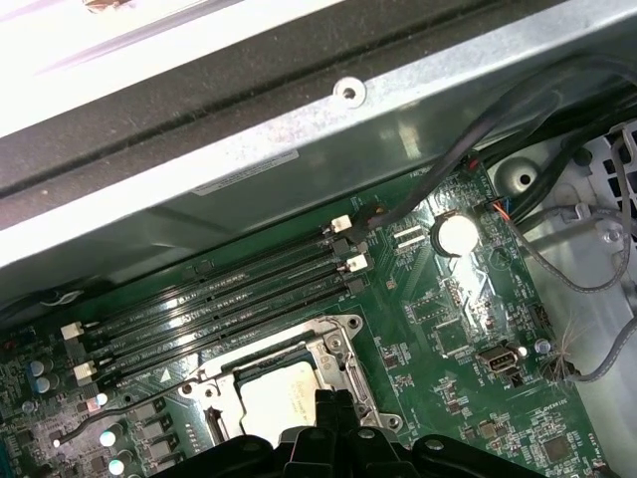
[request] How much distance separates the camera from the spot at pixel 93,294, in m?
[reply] I'd say 0.203 m.
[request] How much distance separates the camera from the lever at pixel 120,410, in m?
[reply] I'd say 0.203 m.
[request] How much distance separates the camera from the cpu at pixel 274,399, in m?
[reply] I'd say 0.197 m.
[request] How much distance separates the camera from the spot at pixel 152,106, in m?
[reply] I'd say 0.059 m.
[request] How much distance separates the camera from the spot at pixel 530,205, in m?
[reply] I'd say 0.219 m.
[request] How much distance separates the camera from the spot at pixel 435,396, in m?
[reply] I'd say 0.204 m.
